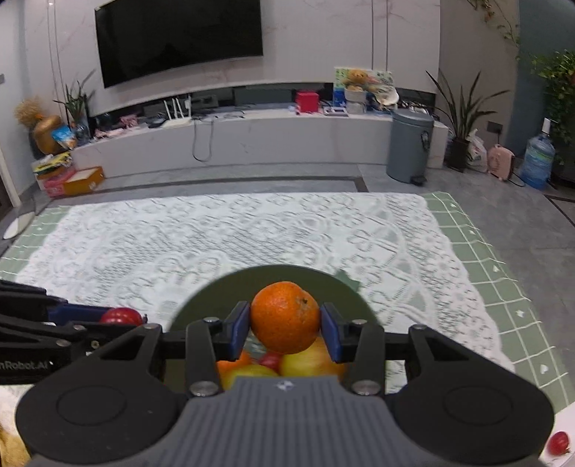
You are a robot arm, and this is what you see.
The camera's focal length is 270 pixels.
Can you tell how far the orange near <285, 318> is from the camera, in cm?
That's 13.0 cm.
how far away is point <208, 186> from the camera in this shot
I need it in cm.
It's 158.8 cm away.
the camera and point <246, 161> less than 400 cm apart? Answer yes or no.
yes
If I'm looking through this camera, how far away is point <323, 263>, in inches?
16.3 in, roughly.
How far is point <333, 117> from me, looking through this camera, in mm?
Close to 1563 mm.
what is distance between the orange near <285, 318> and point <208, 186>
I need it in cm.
156.6 cm or so.
